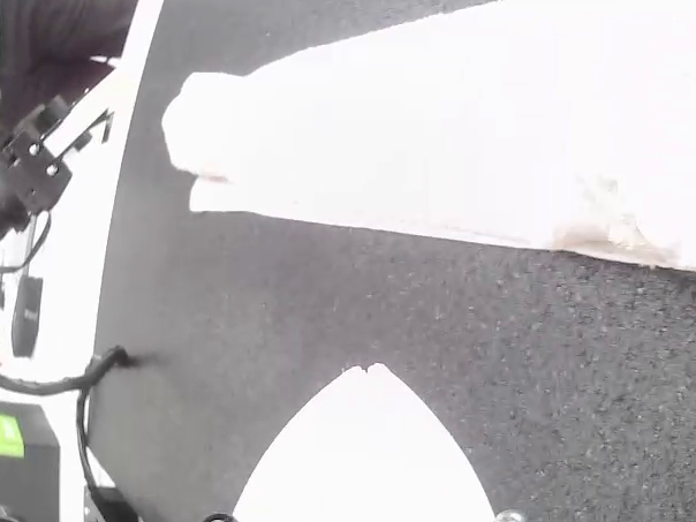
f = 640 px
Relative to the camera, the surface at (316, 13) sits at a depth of 16 in.
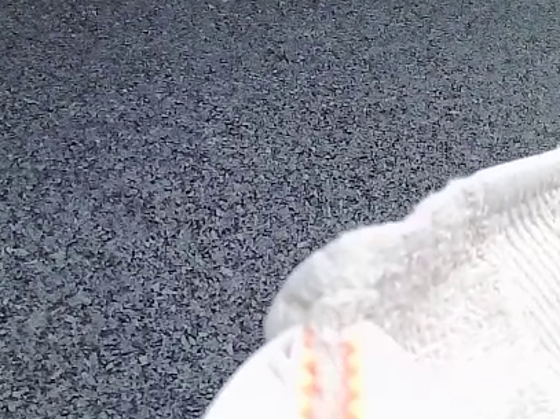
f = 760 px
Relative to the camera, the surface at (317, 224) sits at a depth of 10 in.
